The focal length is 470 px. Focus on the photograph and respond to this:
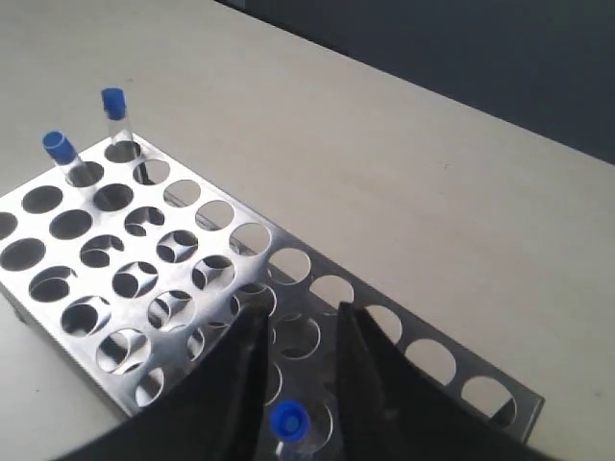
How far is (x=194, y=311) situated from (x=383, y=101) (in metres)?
0.333

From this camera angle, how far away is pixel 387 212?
376 millimetres

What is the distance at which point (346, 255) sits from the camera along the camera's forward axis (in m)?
0.345

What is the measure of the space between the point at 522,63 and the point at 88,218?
2.166ft

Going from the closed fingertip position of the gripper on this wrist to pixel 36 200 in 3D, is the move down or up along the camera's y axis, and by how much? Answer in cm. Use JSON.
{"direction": "up", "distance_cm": 3.8}

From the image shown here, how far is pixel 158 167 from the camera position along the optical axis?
285mm

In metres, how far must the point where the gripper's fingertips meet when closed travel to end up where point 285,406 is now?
0.077

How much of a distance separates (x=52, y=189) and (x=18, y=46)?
0.371 metres

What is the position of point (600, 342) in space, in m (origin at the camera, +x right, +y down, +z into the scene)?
(0.187, 0.084, 0.304)

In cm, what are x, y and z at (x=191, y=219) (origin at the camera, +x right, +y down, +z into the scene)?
(-6.1, 0.5, 25.2)

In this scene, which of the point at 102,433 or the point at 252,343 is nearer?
the point at 252,343

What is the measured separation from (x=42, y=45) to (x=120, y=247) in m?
0.412

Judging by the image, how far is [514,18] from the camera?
673 millimetres

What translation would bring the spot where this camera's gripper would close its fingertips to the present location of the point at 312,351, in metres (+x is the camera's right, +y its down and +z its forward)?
(0.003, 0.028, 0.083)

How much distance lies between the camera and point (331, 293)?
32.4 cm

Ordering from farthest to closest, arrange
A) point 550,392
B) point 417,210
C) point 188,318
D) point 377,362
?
point 417,210 → point 550,392 → point 188,318 → point 377,362

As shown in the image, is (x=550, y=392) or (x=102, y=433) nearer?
(x=102, y=433)

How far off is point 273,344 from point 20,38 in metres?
0.530

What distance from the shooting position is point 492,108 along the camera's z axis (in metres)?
0.776

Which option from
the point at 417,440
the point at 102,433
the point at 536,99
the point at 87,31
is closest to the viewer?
the point at 417,440

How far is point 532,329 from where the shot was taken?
0.309 metres

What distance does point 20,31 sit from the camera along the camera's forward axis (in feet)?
1.839

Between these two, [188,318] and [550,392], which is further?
[550,392]

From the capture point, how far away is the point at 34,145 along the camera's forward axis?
0.421 m

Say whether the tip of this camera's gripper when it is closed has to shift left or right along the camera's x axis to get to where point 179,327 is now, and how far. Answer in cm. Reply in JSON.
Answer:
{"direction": "left", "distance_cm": 5.6}

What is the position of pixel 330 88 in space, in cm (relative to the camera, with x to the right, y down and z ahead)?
(2.5, -12.7, 49.3)

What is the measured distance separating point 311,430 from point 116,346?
0.303 ft
